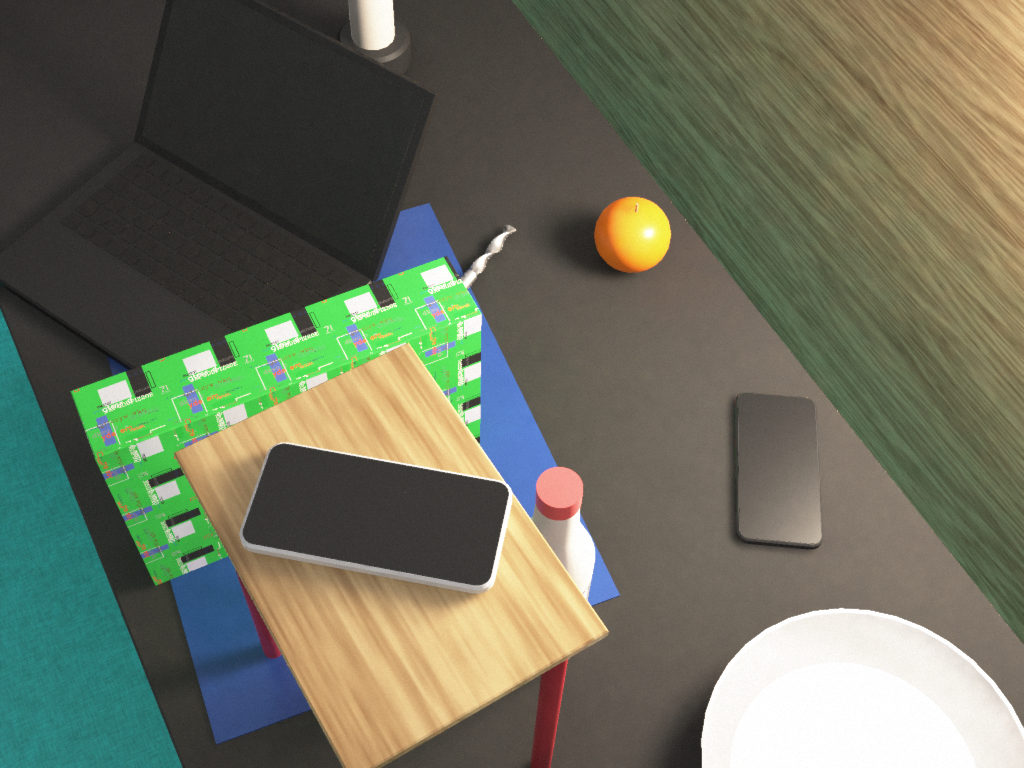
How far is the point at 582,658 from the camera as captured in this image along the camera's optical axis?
1.004 metres

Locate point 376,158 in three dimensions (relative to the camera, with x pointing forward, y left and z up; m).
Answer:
(1.153, 0.121, 0.202)

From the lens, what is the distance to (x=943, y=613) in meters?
1.033

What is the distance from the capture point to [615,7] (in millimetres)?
1669

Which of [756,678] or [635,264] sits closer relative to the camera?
[756,678]

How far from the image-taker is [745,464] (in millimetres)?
1096

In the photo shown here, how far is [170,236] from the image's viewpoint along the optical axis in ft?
3.974

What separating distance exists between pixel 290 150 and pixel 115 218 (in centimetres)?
18.3

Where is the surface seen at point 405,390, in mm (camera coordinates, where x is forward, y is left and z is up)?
(803, 66, -4)

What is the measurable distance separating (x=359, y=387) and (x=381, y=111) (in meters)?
0.415

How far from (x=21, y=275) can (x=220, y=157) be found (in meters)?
0.214

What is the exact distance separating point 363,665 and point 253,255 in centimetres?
59.2

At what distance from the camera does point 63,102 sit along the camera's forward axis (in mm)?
1326

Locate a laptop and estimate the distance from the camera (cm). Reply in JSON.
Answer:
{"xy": [229, 187], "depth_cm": 123.9}

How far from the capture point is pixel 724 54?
1.476 metres

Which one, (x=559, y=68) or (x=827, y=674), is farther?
(x=559, y=68)

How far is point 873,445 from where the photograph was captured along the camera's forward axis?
1515 mm

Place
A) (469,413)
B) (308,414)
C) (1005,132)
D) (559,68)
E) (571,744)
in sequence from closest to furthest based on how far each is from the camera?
(308,414) → (571,744) → (469,413) → (1005,132) → (559,68)
